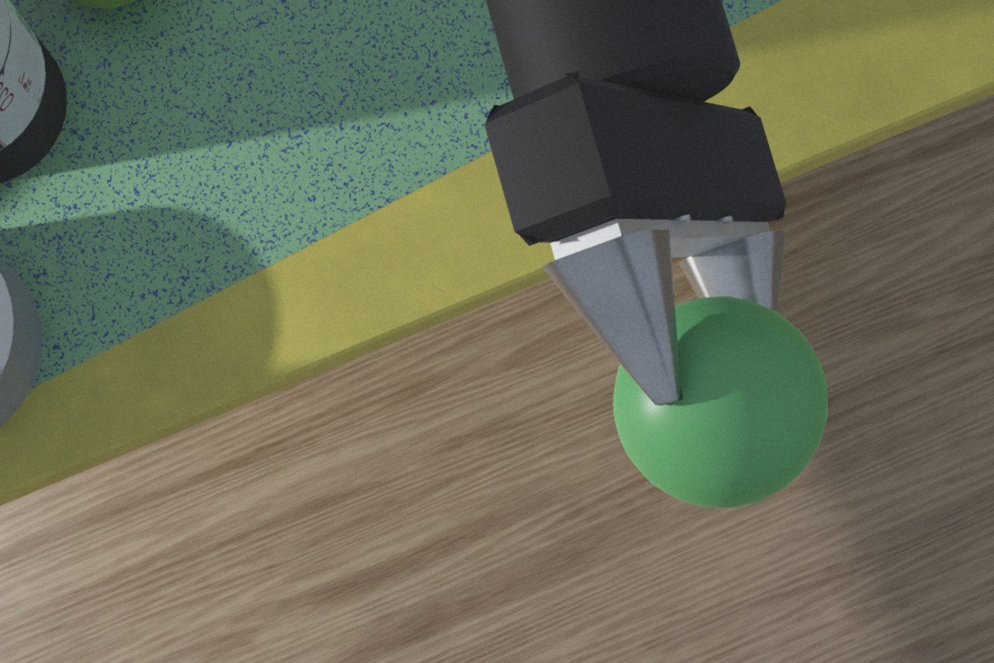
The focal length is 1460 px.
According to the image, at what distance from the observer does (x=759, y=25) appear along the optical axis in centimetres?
77.4

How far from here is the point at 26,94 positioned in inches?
27.47

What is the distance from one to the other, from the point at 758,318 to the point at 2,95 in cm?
39.9

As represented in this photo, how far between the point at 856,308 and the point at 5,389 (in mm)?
925

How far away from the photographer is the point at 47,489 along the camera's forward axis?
4.500 feet

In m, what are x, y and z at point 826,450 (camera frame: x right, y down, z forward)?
(0.314, 0.114, 1.393)

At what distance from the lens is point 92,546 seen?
1.364 m

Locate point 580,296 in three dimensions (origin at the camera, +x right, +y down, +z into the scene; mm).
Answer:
(24, -10, 421)

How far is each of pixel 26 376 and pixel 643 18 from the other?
41.1 cm

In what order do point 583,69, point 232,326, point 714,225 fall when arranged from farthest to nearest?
point 232,326 → point 714,225 → point 583,69

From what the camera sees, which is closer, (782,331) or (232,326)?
(782,331)

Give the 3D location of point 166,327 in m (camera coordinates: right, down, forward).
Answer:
(-0.167, -0.002, 0.740)

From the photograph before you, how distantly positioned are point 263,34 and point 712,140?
0.363m

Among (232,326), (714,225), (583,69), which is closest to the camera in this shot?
(583,69)

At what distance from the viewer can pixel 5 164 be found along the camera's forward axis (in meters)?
0.731

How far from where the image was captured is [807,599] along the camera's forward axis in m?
1.369

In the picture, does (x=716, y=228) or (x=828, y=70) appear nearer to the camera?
(x=716, y=228)

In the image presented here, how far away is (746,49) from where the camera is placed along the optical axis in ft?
2.532

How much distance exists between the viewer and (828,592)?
1370 mm

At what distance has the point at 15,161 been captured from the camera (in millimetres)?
733

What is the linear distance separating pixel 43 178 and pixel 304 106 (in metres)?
0.138

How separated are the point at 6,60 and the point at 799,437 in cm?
41.6
